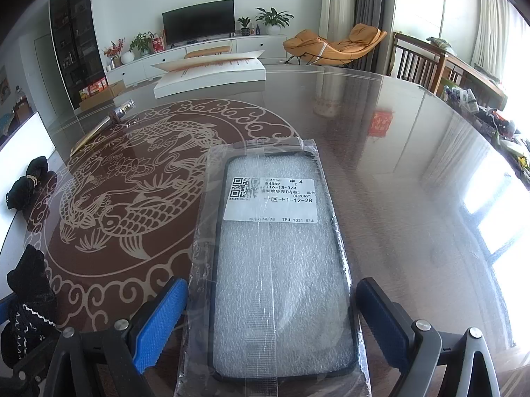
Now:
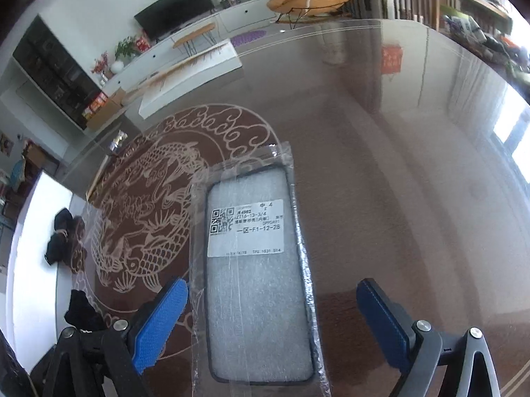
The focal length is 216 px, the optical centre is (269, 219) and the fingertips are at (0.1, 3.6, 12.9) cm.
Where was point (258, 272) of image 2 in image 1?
[288, 240]
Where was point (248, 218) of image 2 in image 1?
[277, 189]
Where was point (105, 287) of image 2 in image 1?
[64, 244]
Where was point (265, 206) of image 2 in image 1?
[295, 182]
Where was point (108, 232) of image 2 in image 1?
[87, 187]
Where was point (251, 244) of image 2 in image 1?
[279, 212]
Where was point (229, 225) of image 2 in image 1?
[254, 192]
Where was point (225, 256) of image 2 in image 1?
[247, 221]
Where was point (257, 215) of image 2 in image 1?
[286, 188]
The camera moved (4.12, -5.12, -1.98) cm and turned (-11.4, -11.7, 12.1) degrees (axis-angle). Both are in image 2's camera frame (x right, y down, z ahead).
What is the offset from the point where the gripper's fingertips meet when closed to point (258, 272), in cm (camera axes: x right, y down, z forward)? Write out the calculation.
Match in image 1: (288, 240)
Lens distortion: small
Without the rotation = (288, 240) rotated by (11.4, 11.7, -12.1) degrees = (333, 188)
Shift in y = 188 − 272 = -84 px
Pixels from centre = 188 − 219 = -31 px
Depth = (focal length × move down − pixels from centre × move ahead) / shift = (216 × (-5.12) − (-31) × (-1.98)) / (-84) = (-1105.92 − 61.38) / (-84) = -1167.3 / (-84) = 13.9 cm
Right of the camera = (x − centre x) × depth / focal length = (258 − 269) × 13.9 / 216 = -0.7 cm
Down from the camera = (y − centre y) × depth / focal length = (272 − 219) × 13.9 / 216 = 3.4 cm
Offset = (right, down, depth) − fingertips = (-0.7, 3.4, 13.9) − (0.1, 3.6, 12.9) = (-0.8, -0.2, 1.0) cm
Between the fingers? maybe
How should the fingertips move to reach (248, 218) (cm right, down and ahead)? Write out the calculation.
Match in image 1: (277, 189)
Lens distortion: small
Without the rotation = (277, 189) rotated by (11.4, 11.7, -12.1) degrees = (312, 136)
Shift in y = 136 − 218 = -82 px
Pixels from centre = 136 − 219 = -83 px
Depth = (focal length × move down − pixels from centre × move ahead) / shift = (216 × (-5.12) − (-83) × (-1.98)) / (-82) = (-1105.92 − 164.34) / (-82) = -1270.26 / (-82) = 15.5 cm
Right of the camera = (x − centre x) × depth / focal length = (248 − 269) × 15.5 / 216 = -1.5 cm
Down from the camera = (y − centre y) × depth / focal length = (218 − 219) × 15.5 / 216 = -0.1 cm
Offset = (right, down, depth) − fingertips = (-1.5, -0.1, 15.5) − (0.1, 3.6, 12.9) = (-1.6, -3.7, 2.6) cm
Between the fingers? no
